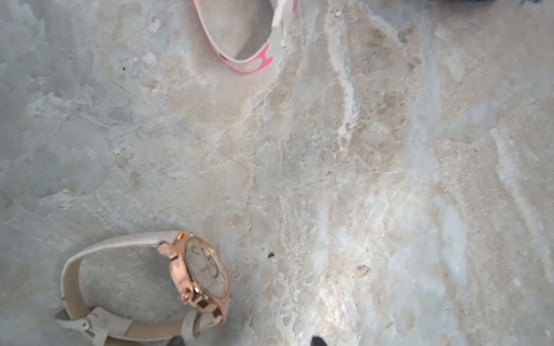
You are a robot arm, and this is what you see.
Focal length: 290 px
Question: Is point (28, 36) nearer than 50 mm to the camera or not? (Y/N)
Answer: N

Question: distance point (226, 335) and point (332, 73)
Report lengths in mm.
Answer: 128 mm

Question: Roughly how far is point (265, 343) from point (354, 146) in the actual scene (mm)?
Answer: 97 mm

Question: Say which is nearer to the lens: point (226, 335) or point (332, 73).
Answer: point (226, 335)

Question: I need the depth offset of point (354, 146) relative to point (118, 232), please. Report lengths in mm.
Answer: 24 mm

Question: What distance is point (265, 343) from the camera at (mm)?
Answer: 130 mm

